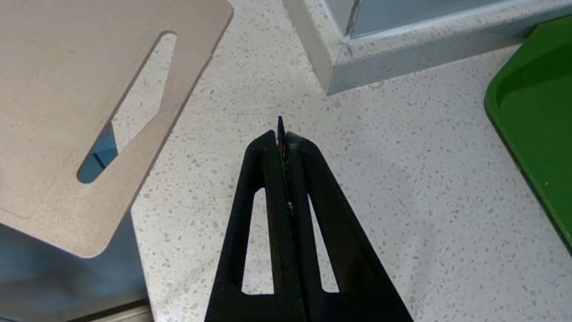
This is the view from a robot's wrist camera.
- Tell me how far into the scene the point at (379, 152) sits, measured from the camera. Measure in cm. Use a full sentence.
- In camera coordinates, the point at (379, 152) has a depth of 37.0 cm.
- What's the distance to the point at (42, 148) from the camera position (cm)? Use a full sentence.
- From where the picture was taken, the point at (42, 148) is about 34.1 cm away.
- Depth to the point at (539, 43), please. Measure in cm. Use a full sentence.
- In camera coordinates, the point at (539, 43) has a depth of 39.4 cm.
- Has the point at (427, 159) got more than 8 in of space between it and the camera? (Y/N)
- Y.
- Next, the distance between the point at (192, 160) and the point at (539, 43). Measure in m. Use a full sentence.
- The point at (192, 160) and the point at (539, 43) are 0.290 m apart.
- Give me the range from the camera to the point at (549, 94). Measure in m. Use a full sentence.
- Measured from the camera, the point at (549, 94) is 0.402 m away.
